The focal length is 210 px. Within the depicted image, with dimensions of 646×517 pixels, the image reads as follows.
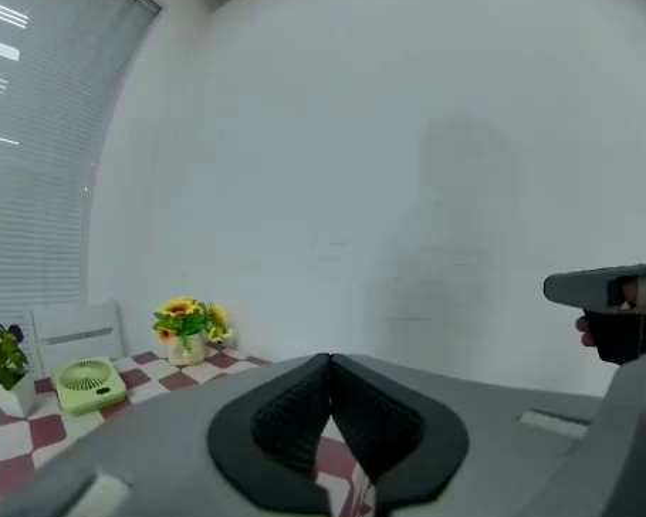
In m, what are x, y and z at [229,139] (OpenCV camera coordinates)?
(-0.310, -0.387, 0.617)

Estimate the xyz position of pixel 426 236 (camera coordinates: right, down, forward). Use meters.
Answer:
(0.209, -0.044, 0.402)

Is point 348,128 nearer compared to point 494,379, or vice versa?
point 494,379

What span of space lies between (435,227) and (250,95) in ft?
2.31

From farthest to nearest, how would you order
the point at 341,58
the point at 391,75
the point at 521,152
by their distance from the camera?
the point at 341,58, the point at 391,75, the point at 521,152

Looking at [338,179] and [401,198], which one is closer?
[401,198]

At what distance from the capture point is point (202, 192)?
0.66 meters

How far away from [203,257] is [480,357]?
78.8cm

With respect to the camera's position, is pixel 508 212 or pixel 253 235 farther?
pixel 253 235

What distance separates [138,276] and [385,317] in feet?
3.26

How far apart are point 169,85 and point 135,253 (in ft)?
2.78

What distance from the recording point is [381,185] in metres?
0.44

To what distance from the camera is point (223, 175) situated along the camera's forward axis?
2.028 feet

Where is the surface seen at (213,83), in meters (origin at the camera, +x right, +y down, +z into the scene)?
(-0.462, -0.726, 0.684)

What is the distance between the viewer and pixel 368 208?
0.45 meters

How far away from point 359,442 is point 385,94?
614 mm

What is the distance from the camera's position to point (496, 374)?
0.33m

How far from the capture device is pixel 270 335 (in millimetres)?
538

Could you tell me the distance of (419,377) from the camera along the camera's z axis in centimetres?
7.9

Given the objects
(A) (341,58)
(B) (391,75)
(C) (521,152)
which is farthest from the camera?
(A) (341,58)

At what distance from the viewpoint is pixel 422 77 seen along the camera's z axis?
395mm

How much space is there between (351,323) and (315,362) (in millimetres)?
375

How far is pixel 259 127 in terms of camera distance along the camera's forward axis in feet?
1.87
